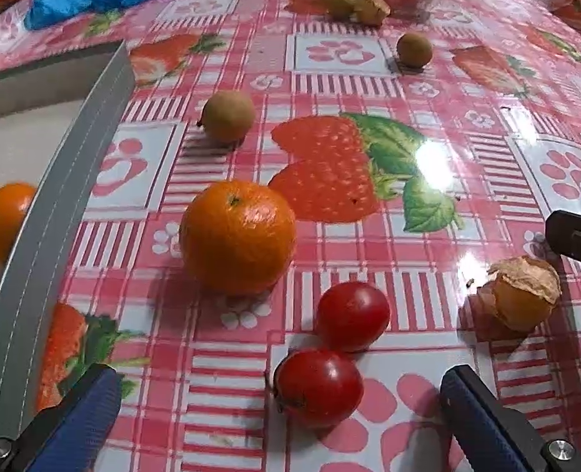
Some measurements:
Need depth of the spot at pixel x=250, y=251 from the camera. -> 115 mm
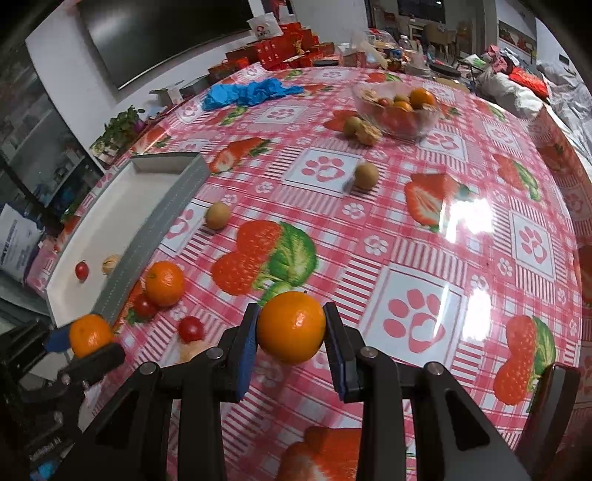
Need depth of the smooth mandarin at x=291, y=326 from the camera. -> 95 mm
